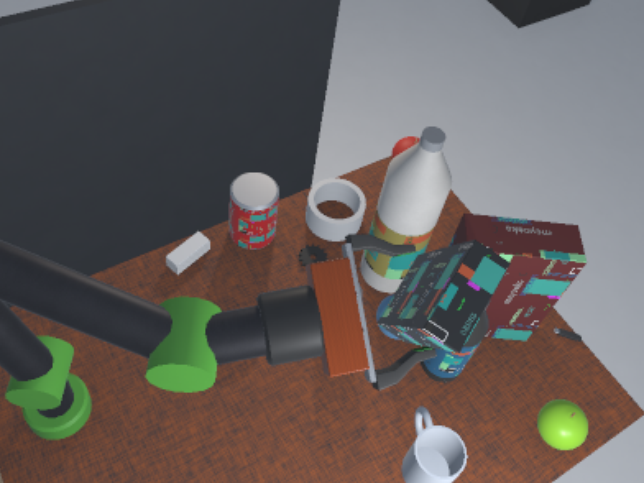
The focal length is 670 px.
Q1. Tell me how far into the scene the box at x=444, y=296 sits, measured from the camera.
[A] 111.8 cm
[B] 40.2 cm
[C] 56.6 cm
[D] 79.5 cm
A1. C

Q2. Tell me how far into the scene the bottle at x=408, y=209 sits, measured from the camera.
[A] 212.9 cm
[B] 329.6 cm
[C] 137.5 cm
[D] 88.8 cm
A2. D

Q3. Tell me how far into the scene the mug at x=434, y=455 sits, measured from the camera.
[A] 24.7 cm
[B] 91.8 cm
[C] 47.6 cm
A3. B

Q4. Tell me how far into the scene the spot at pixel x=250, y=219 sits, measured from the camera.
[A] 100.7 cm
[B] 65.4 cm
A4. A

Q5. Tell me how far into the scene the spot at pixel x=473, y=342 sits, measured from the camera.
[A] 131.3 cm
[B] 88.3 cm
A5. B

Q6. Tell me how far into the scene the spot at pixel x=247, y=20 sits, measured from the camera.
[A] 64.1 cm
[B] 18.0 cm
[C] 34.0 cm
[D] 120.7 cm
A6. D

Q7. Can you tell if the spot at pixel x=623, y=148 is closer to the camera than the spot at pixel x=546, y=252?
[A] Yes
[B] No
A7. B

